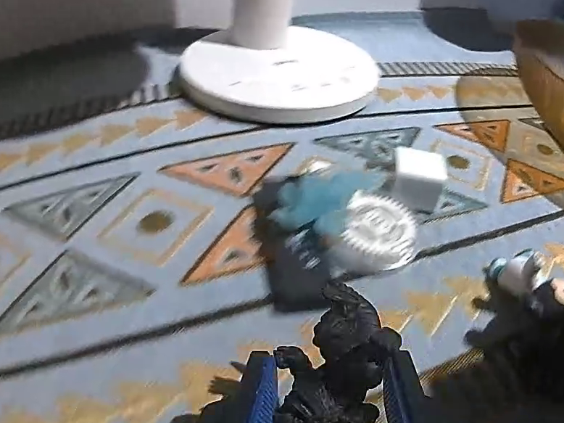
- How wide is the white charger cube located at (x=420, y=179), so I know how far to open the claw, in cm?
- approx. 2.9 centimeters
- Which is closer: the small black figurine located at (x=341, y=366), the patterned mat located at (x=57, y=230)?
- the small black figurine
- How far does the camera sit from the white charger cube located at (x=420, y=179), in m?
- approx. 0.231 meters
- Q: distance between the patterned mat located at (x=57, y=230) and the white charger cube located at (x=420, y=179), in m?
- approx. 0.194 meters
